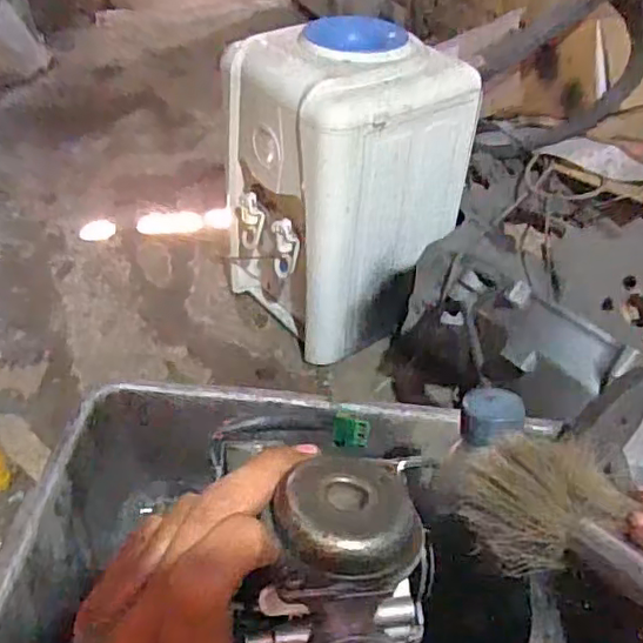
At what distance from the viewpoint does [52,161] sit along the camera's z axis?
1651 millimetres

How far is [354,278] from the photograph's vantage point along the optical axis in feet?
3.594

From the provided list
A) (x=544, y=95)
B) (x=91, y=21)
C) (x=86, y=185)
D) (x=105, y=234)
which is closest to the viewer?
(x=544, y=95)

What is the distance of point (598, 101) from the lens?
1.172 m

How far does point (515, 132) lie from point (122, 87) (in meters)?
1.160

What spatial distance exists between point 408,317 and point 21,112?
1.242 metres

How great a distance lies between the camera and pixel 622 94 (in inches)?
45.69

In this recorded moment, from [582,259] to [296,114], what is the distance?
49.9 centimetres

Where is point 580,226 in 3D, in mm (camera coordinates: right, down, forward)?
(403, -148, 1059)

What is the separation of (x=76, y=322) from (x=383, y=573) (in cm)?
112.4

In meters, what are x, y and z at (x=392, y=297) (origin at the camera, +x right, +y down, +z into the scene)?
(0.122, -0.041, 1.174)

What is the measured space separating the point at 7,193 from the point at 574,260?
1231 millimetres

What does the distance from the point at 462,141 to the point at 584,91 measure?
0.952 ft

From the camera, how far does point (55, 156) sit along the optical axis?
166.2cm

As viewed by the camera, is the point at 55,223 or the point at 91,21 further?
the point at 91,21

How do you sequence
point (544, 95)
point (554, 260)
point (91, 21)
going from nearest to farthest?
point (554, 260)
point (544, 95)
point (91, 21)

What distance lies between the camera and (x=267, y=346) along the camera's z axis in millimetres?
1223

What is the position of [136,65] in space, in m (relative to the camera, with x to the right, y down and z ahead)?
(-0.540, -0.749, 1.991)

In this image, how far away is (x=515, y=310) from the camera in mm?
688

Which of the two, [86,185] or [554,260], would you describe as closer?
[554,260]

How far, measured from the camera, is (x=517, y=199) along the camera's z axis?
1.115m

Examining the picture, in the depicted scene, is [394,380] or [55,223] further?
[55,223]

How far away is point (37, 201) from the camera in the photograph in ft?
5.017
